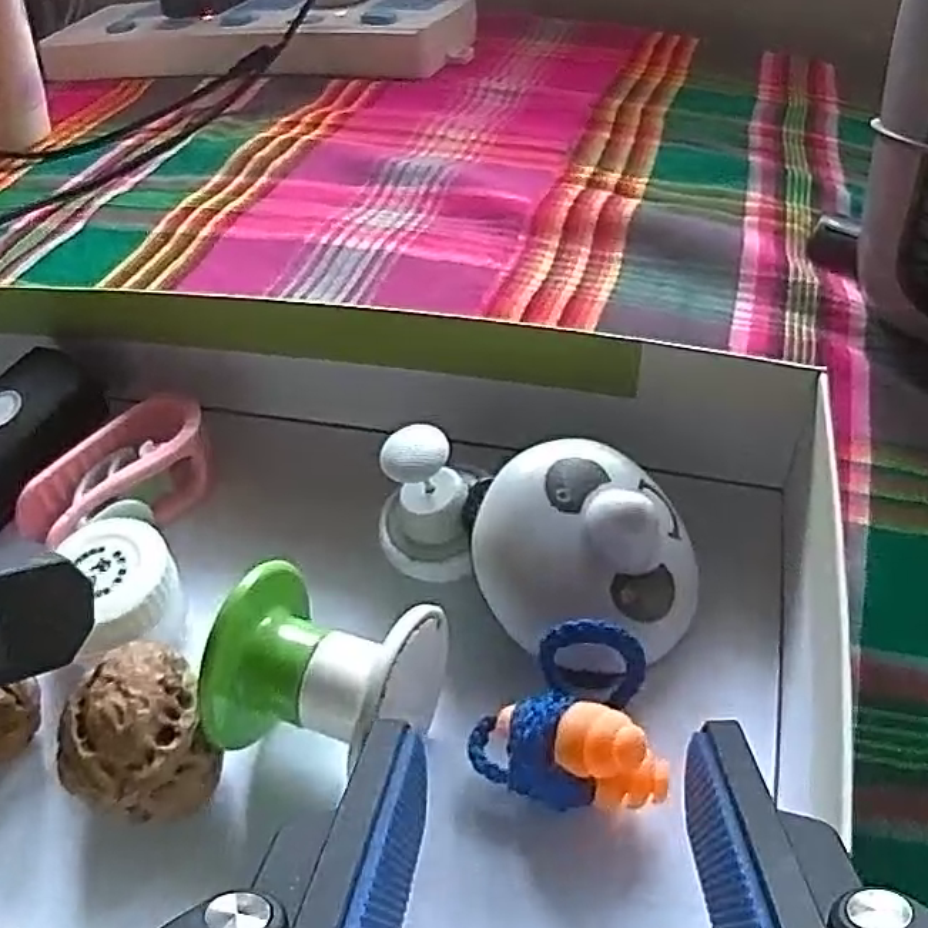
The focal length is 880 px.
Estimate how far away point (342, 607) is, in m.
0.17
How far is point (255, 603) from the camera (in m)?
0.13
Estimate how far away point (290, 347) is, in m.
0.18
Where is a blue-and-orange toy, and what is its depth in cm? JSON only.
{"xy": [572, 750], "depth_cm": 12.9}
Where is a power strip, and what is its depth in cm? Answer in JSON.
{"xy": [391, 36], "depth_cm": 35.4}
